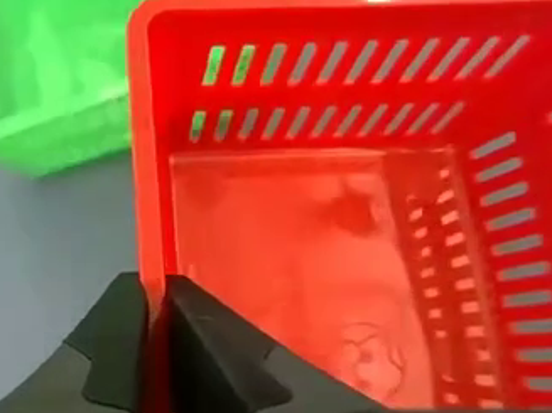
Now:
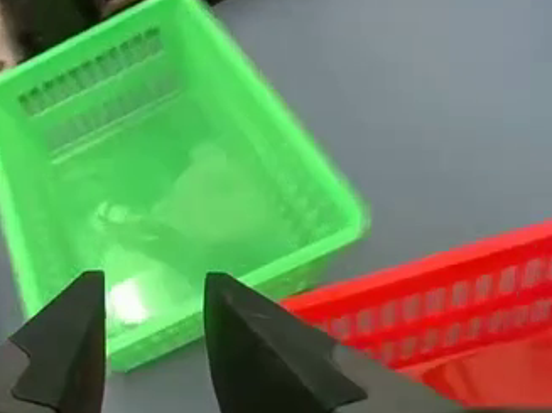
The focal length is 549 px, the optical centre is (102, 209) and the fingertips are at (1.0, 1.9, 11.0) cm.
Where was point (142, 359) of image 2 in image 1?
[52, 166]
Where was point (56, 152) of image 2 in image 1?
out of view
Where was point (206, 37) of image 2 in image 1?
out of view
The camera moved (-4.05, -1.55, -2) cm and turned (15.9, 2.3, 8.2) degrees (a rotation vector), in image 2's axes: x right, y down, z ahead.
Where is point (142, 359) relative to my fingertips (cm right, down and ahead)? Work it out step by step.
Match in image 1: (52, 166)
Lens distortion: small
With the camera's turn undone = (52, 166) rotated by (-15.9, -2.3, -8.2) degrees = (34, 329)
Shift in x = 34 − 142 = -108 px
Pixels from centre = 34 − 102 = -68 px
Depth = (focal length × move right − pixels from centre × move ahead) ÷ shift = (549 × (-4.05) − (-68) × (-2)) ÷ (-108) = (-2223.45 − 136) ÷ (-108) = -2359.45 ÷ (-108) = 21.8 cm
Right of the camera = (x − centre x) × depth ÷ focal length = (142 − 102) × 21.8 ÷ 549 = 1.6 cm
Down from the camera = (y − centre y) × depth ÷ focal length = (359 − 209) × 21.8 ÷ 549 = 6.0 cm
From the fingertips = (right, down, depth) − fingertips = (1.6, 6.0, 21.8) − (1.0, 1.9, 11.0) = (0.6, 4.1, 10.8) cm
Would closing now pinch that exact spot? no
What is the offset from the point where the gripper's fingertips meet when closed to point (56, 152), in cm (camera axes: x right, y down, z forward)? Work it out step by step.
Match in image 1: out of view, so can't triangulate
Depth by eye ≈ 29.1 cm
Right of the camera = (x − centre x) × depth ÷ focal length = (56 − 102) × 29.1 ÷ 549 = -2.4 cm
Down from the camera = (y − centre y) × depth ÷ focal length = (152 − 209) × 29.1 ÷ 549 = -3.0 cm
From the fingertips = (right, down, depth) − fingertips = (-2.4, -3.0, 29.1) − (1.0, 1.9, 11.0) = (-3.4, -4.9, 18.1) cm
Would closing now pinch that exact spot? no
